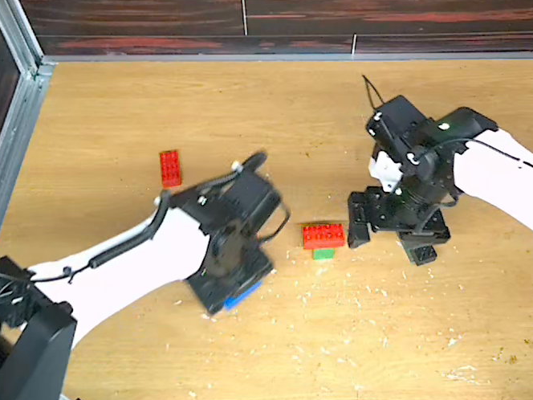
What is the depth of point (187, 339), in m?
0.870
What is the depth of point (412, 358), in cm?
85.4
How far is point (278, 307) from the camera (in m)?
0.901
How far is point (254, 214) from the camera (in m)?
0.715
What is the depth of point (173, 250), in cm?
61.1
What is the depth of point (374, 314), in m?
0.893
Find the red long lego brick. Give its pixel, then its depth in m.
(321, 235), 0.906 m
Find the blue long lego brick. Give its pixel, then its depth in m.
(231, 302), 0.851 m
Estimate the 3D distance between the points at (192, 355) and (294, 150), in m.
0.391
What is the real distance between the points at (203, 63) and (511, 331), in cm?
75.3
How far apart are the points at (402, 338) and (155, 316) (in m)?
0.374
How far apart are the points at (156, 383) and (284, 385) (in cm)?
18.2
